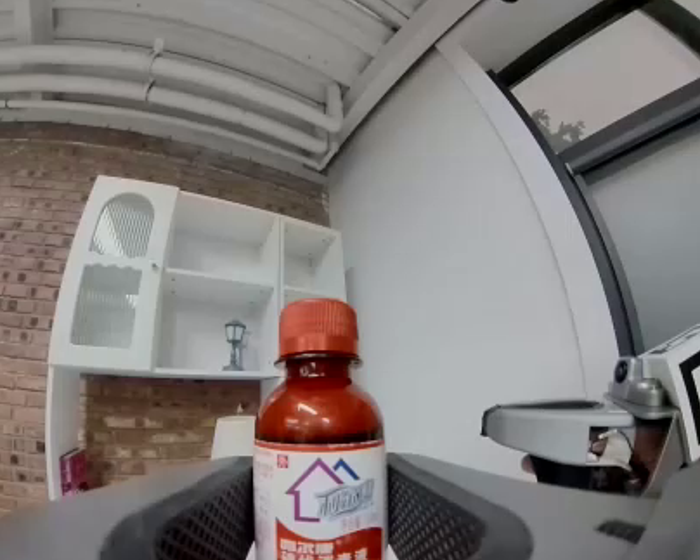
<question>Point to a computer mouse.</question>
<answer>I don't see any computer mouse in this image.</answer>
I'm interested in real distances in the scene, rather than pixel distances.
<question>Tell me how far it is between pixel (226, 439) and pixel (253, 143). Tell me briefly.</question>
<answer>About 150.9 centimetres, straight-line.</answer>
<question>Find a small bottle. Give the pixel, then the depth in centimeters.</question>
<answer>(319, 484), 6.5 centimetres</answer>
